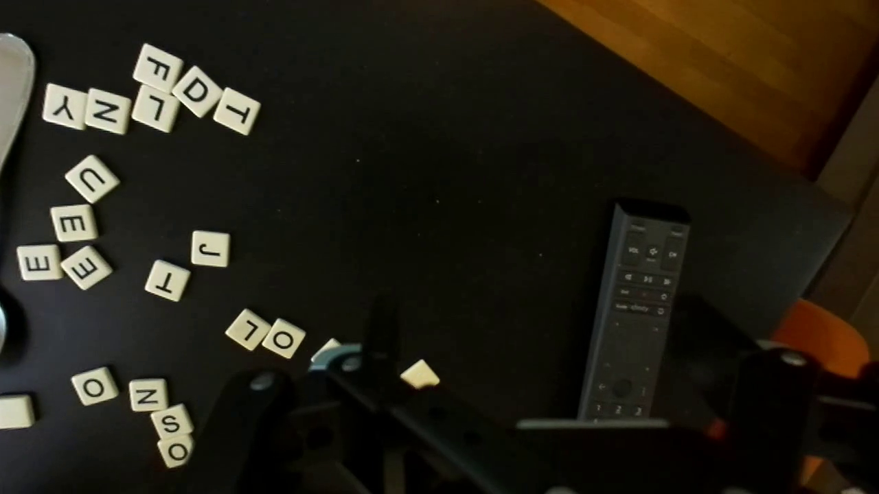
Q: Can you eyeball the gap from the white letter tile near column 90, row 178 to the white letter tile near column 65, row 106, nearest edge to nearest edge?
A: 1.4 centimeters
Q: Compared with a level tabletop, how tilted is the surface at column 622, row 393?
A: 3°
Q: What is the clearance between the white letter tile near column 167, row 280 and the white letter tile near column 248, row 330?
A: 3.2 centimeters
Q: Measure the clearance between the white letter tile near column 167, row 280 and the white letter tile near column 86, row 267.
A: 1.9 centimeters
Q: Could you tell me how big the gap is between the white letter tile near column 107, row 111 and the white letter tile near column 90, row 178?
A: 1.5 centimeters
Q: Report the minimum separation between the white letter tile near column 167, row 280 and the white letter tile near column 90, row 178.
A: 4.3 centimeters
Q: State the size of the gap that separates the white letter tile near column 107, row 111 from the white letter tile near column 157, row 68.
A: 1.1 centimeters
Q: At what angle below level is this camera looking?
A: 75°
